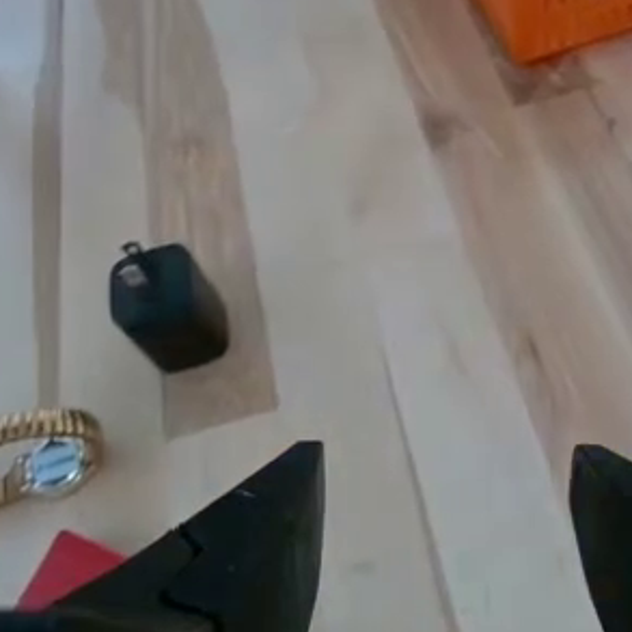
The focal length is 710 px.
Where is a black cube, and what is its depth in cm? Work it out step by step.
Location: (169, 309)
Opposite edges: (126, 333), (205, 277)
Span in the image = sqrt((205 - 126)^2 + (333 - 277)^2) = 97 px
Actual span: about 3.5 cm
Distance = focal length * actual span / span in the image = 710 * 3.5 / 97 = 25.6 cm
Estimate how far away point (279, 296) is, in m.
0.292
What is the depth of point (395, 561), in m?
0.232
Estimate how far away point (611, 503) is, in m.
0.090
